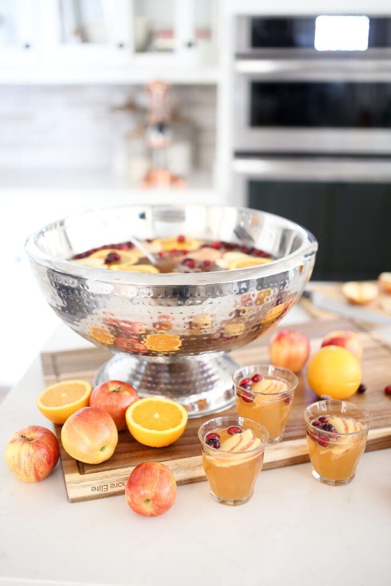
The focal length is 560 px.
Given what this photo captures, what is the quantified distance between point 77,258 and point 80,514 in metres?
0.50

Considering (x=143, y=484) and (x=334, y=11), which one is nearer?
(x=143, y=484)

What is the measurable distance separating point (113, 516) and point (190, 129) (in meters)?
2.64

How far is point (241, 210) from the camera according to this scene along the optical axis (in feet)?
3.79

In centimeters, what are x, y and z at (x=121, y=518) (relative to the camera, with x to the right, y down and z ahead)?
(-9, 28, 70)

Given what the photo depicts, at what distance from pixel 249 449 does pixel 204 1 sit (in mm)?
2348

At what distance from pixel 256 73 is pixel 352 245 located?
0.83 m

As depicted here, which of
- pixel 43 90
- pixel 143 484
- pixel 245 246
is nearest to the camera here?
pixel 143 484

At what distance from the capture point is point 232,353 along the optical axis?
3.59 ft

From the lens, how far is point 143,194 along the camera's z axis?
262cm

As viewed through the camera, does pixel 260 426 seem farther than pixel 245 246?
No

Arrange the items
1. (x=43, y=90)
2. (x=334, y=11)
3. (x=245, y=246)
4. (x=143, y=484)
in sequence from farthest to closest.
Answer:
(x=43, y=90) → (x=334, y=11) → (x=245, y=246) → (x=143, y=484)

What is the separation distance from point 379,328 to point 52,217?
5.90ft

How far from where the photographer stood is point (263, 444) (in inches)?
27.5

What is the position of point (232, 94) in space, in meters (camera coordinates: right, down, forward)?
(0.15, -0.81, 2.28)

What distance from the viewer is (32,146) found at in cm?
315

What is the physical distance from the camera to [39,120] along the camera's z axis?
3.11 metres

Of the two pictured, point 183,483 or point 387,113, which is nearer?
point 183,483

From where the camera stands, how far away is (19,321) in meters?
2.28

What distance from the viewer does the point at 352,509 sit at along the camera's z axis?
2.34 ft

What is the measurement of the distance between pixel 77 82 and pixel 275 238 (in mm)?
1910

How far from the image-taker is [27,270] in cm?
263

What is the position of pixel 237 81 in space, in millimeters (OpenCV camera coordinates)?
(172, -858, 2256)
